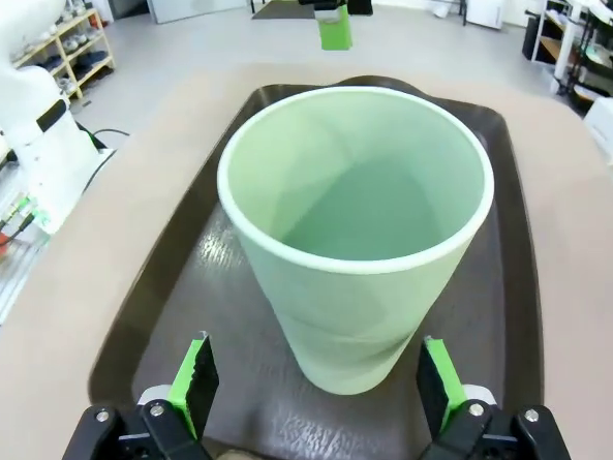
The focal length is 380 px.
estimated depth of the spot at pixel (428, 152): 13.9cm.
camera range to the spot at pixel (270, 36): 276.6cm.
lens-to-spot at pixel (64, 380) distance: 23.0cm.
